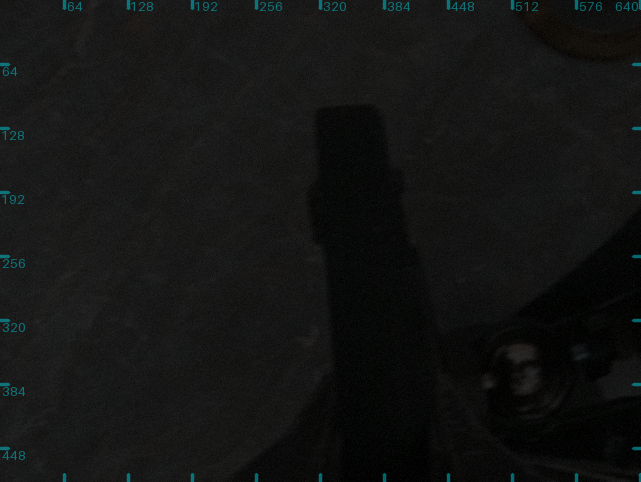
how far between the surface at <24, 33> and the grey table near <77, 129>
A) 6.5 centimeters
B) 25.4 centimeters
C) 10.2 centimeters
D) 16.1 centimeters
A

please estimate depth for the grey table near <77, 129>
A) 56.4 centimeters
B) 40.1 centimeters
B

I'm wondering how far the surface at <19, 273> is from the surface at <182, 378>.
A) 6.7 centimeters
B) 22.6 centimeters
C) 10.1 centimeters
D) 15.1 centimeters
C

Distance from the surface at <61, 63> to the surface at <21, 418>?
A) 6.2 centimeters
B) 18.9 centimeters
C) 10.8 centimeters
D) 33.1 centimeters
B

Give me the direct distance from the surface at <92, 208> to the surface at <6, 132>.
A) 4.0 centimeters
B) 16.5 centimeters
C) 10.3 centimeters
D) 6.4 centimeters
D

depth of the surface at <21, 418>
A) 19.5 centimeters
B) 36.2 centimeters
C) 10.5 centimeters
B

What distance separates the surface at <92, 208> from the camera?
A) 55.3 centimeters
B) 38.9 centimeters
B

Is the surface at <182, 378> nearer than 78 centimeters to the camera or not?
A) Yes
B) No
A

